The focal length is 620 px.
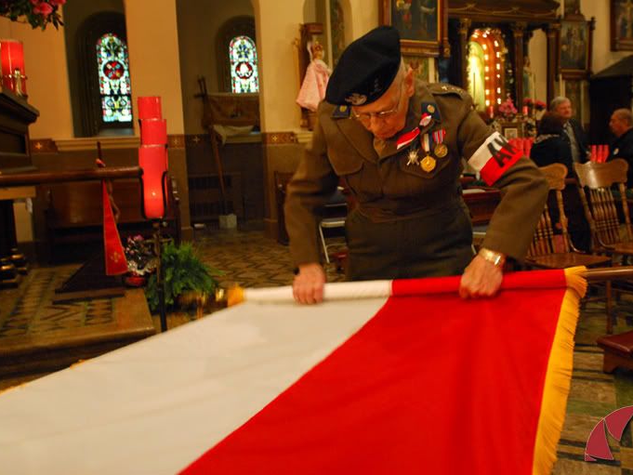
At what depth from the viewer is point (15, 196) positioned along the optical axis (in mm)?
3244

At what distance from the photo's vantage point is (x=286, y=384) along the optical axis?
1.26 meters

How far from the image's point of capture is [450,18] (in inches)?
441

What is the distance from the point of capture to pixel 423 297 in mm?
1585

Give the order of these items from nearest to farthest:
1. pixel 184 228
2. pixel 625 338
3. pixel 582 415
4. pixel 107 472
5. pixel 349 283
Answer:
pixel 107 472 → pixel 349 283 → pixel 582 415 → pixel 625 338 → pixel 184 228

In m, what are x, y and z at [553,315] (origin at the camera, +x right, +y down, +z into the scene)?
(0.53, 0.18, 1.38)

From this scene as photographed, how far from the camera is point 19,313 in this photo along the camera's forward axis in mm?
3970

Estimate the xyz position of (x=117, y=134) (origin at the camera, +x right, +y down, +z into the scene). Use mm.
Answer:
(-3855, -2002, 12138)

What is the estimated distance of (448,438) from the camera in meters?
1.00

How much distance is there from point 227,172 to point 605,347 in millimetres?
8806

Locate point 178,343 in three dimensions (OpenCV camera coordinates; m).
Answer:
(-0.31, 0.24, 1.41)

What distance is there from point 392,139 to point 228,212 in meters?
9.51

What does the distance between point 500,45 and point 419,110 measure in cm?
1110

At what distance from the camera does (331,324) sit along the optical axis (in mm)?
1520

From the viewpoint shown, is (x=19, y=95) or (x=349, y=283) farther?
(x=19, y=95)

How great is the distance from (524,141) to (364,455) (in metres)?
5.32

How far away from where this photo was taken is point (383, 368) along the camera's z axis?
1.28 meters

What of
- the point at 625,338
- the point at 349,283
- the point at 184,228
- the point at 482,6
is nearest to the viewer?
the point at 349,283

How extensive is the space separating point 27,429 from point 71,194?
6.20 m

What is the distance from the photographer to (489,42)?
1189cm

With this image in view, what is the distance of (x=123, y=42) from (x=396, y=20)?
6.16m

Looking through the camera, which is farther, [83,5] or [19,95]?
[83,5]

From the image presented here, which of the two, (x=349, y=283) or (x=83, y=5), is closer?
(x=349, y=283)
